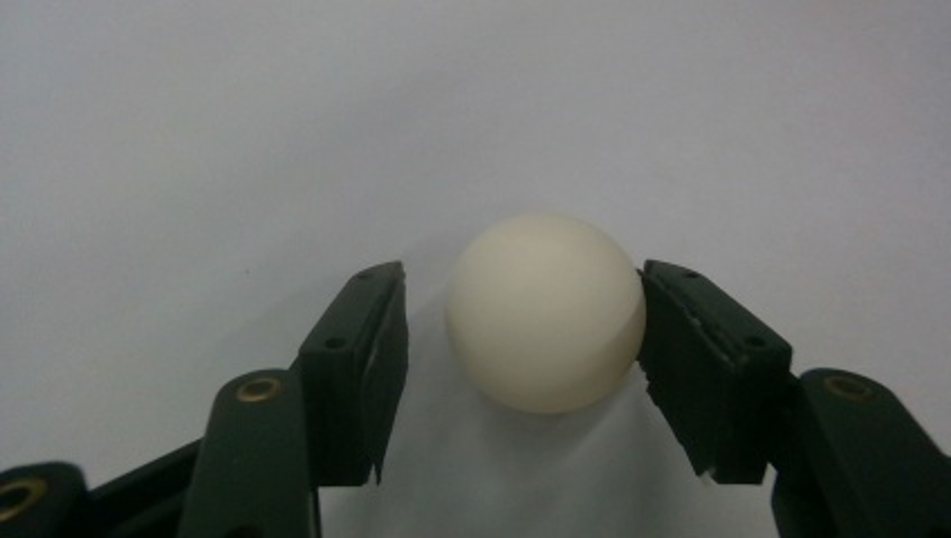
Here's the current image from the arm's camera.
I'm curious how wide the white table tennis ball is. Measure in cm.
3.3 cm
